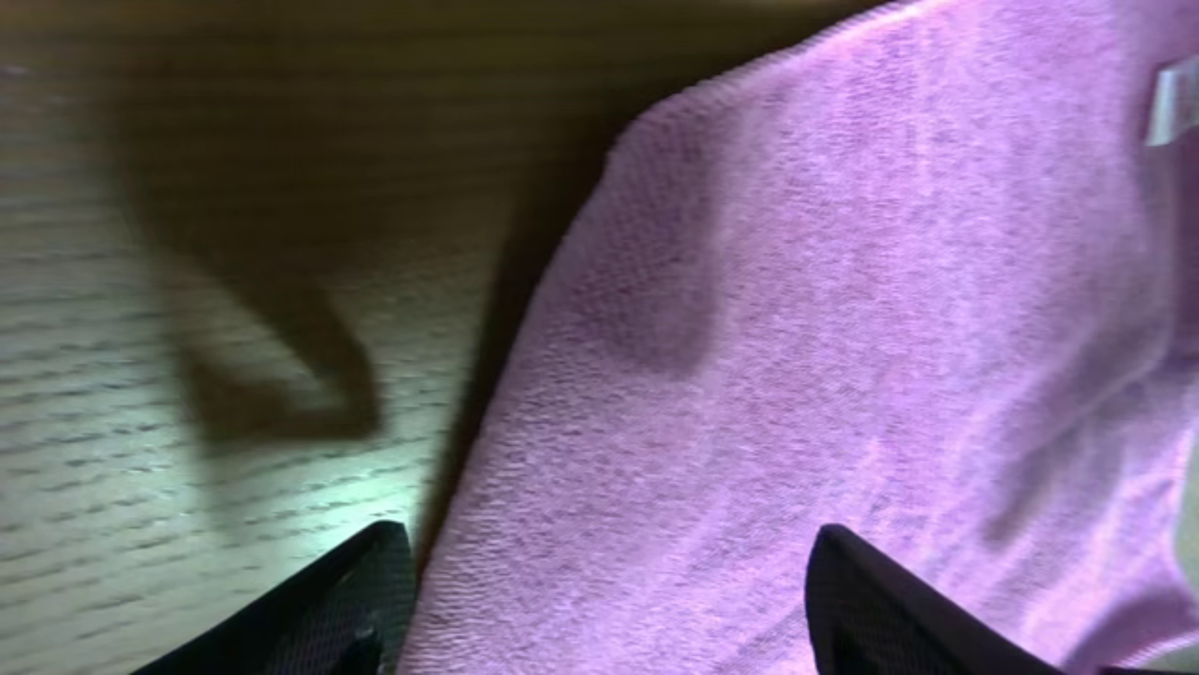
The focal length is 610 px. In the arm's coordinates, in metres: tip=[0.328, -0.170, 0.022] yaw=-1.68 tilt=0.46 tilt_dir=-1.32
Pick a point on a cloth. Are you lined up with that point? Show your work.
Cloth: pixel (858, 334)
Spot straight below the gripper: (528, 459)
Error right in the picture ≈ 0.087 m
Error up in the picture ≈ 0.017 m
Picture right, in the arm's axes = (cos(yaw), sin(yaw)) = (cos(-1.68), sin(-1.68)) = (-0.109, -0.994)
Picture up, in the arm's axes = (-sin(yaw), cos(yaw)) = (0.994, -0.109)
Move = error right * picture right + error up * picture up = 0.087 * (-0.109, -0.994) + 0.017 * (0.994, -0.109) = (0.007, -0.088) m
Target = tip + move = (0.328, -0.170) + (0.007, -0.088) = (0.335, -0.258) m
Length of the move = sqrt(0.007^2 + (-0.088)^2) = 0.088 m
Lined up (within 0.02 m)? 0.088 >= 0.02, so no
